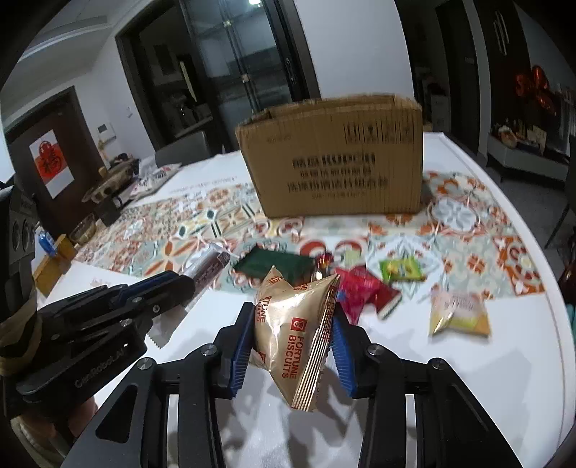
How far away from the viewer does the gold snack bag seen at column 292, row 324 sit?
Measured from the camera, the gold snack bag seen at column 292, row 324 is 9.4 centimetres away.

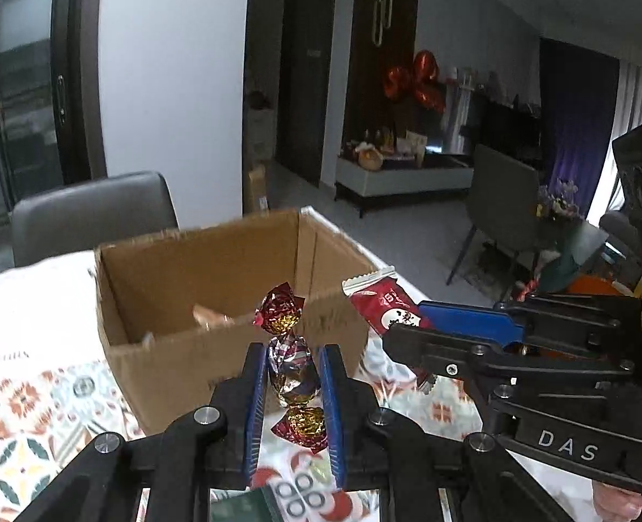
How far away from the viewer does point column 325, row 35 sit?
Measured from the camera, point column 325, row 35 is 236.1 centimetres away.

